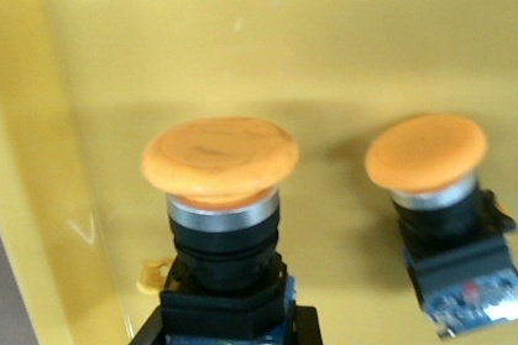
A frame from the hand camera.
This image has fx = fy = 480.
**Question:** Quick one: is the yellow button at column 423, row 152 under 2 cm wide? Answer yes or no.
**Answer:** no

**Question:** Please tell me the depth of the yellow tray at column 110, row 3 as seen from the camera. (in centimeters)
**Answer:** roughly 16.1 cm

